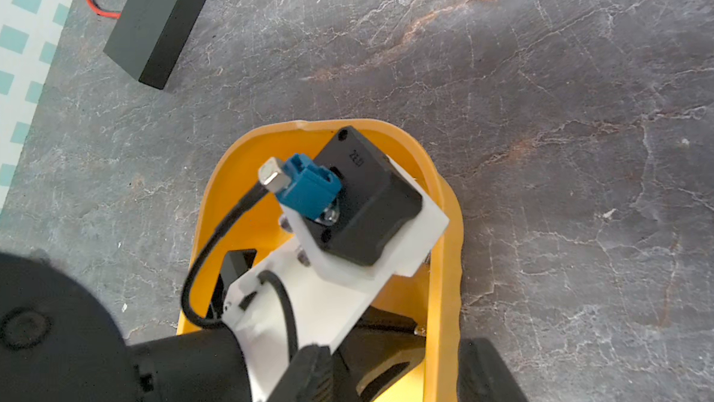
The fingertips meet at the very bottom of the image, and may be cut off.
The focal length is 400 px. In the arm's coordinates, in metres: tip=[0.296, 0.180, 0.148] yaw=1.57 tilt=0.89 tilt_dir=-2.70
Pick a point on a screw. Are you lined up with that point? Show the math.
Screw: at (26, 326)
Spot straight below the gripper: (520, 330)
Error right in the picture ≈ -0.048 m
Error up in the picture ≈ 0.011 m
Picture right, in the arm's axes = (cos(yaw), sin(yaw)) = (cos(1.57), sin(1.57)) = (0.001, 1.000)
Picture up, in the arm's axes = (-sin(yaw), cos(yaw)) = (-1.000, 0.001)
Move = error right × picture right + error up × picture up = -0.048 × (0.001, 1.000) + 0.011 × (-1.000, 0.001) = (-0.011, -0.048) m
Target = tip + move = (0.296, 0.180) + (-0.011, -0.048) = (0.285, 0.132) m
Distance to move = √((-0.011)² + (-0.048)²) = 0.049 m
Lined up (within 0.02 m)? 0.049 ≥ 0.02, so no
